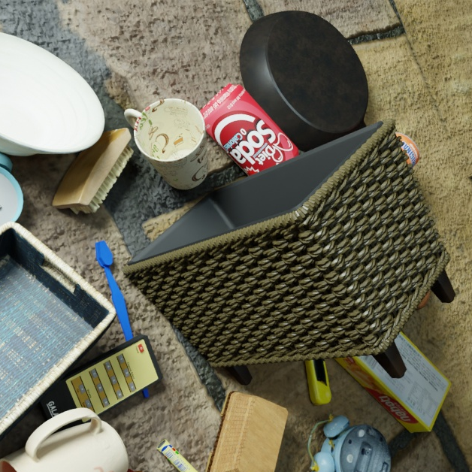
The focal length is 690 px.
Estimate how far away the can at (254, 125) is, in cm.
92.0
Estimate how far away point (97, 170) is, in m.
0.772
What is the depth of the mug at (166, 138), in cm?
82.9
